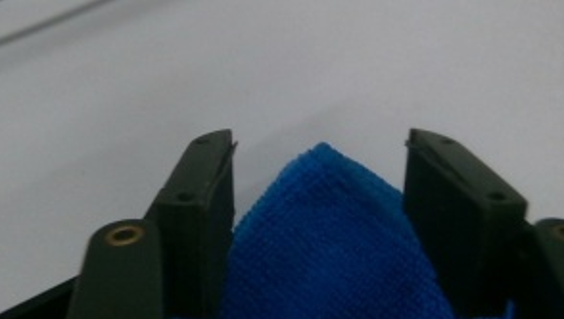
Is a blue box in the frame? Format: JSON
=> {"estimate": false}
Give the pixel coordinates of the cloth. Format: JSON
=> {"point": [330, 273]}
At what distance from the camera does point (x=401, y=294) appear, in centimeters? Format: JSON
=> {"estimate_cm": 9.7}
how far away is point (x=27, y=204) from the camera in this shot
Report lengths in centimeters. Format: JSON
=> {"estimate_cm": 12.9}
